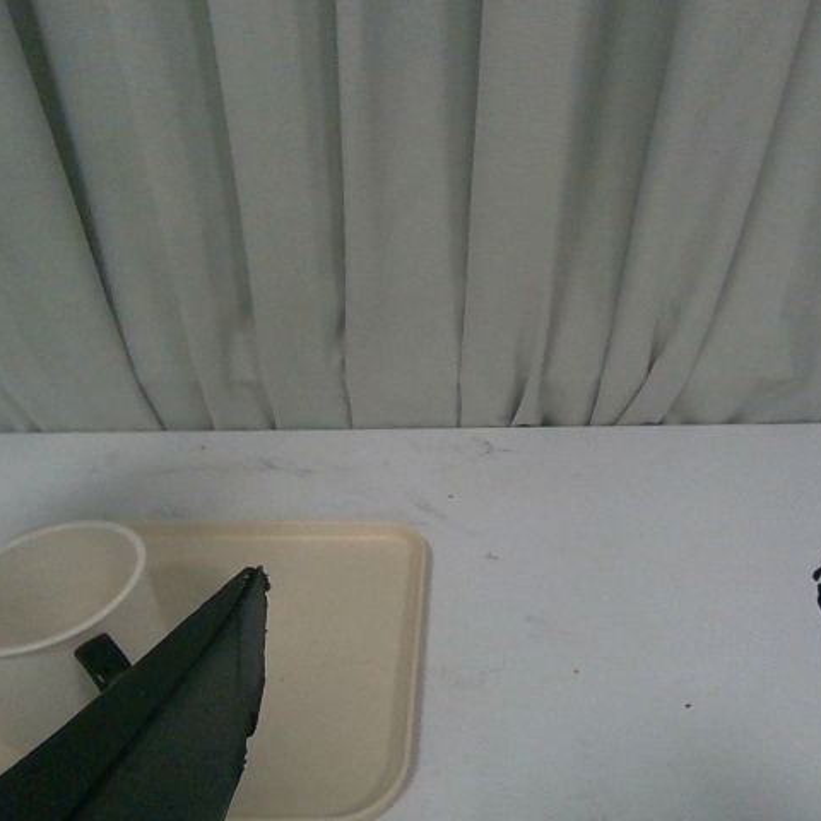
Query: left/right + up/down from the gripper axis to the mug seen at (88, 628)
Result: left by 185 mm, down by 175 mm
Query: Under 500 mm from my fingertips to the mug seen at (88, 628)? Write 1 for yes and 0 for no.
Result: 1
